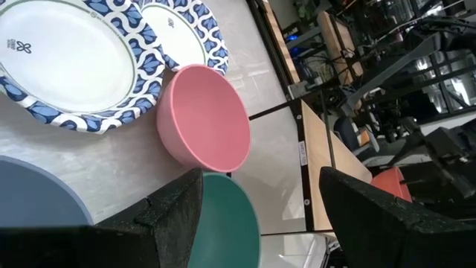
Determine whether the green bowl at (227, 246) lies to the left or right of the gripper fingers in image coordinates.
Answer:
left
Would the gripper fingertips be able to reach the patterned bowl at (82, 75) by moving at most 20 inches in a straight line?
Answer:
yes
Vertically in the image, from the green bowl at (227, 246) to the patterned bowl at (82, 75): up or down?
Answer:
up
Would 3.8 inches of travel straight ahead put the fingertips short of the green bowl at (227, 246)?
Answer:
yes
